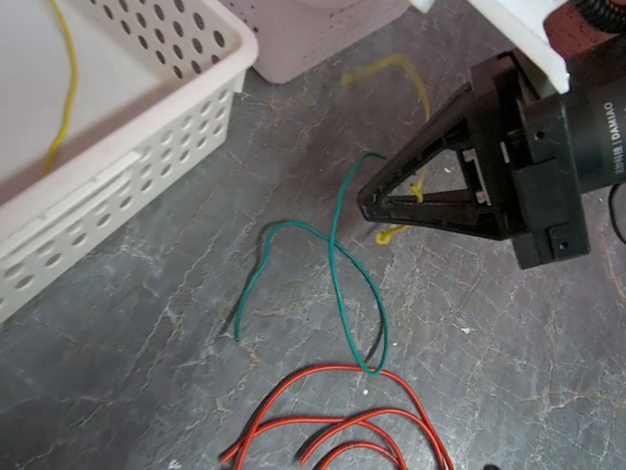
From the camera, how far is pixel (615, 363)?
A) 95.8 centimetres
B) 30.3 centimetres
C) 53.9 centimetres
-> B) 30.3 centimetres
How much farther into the scene does pixel (352, 274) lie than pixel (492, 186)?
A) 10.7 centimetres
B) 7.6 centimetres
-> A) 10.7 centimetres
Compute the depth of the red coil @ (345, 367) in camera coordinates.
A) 23.9 centimetres
B) 35.1 centimetres
-> A) 23.9 centimetres
Tell me whether pixel (330, 427) is closer to the camera than pixel (182, 185).
A) No
B) Yes
-> B) Yes
